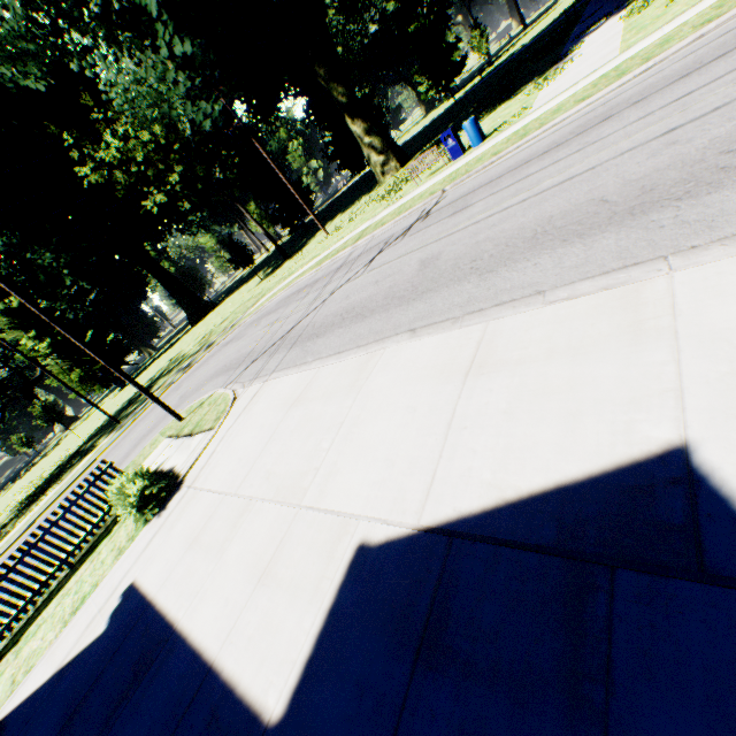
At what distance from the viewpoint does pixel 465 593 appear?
9.56ft

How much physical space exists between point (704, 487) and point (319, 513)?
3858 millimetres

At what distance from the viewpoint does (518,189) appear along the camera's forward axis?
8.84 metres

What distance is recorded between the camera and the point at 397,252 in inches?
459

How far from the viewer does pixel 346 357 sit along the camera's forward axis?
7.97m

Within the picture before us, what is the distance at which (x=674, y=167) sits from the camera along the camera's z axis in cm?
532

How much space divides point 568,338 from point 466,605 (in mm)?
2944

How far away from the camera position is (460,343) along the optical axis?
5492mm

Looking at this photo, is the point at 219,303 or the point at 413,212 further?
the point at 219,303

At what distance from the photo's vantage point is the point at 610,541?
256 cm

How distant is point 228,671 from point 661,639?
3948mm

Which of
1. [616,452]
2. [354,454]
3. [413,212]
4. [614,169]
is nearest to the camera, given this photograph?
[616,452]

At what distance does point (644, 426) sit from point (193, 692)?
5154 millimetres

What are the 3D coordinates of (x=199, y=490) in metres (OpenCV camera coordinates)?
(-3.59, 2.61, 7.85)

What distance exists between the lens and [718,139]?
5.14m

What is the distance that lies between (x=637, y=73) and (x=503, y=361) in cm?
1027

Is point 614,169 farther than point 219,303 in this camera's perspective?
No

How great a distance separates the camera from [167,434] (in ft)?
43.3

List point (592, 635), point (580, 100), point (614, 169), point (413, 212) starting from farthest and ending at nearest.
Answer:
point (413, 212) → point (580, 100) → point (614, 169) → point (592, 635)

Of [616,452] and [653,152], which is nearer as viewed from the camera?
[616,452]

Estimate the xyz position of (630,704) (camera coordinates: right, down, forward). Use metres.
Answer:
(1.41, 1.80, 1.97)

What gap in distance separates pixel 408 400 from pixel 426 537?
6.71 feet

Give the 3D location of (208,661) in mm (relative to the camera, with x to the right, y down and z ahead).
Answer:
(-1784, 3290, 4121)
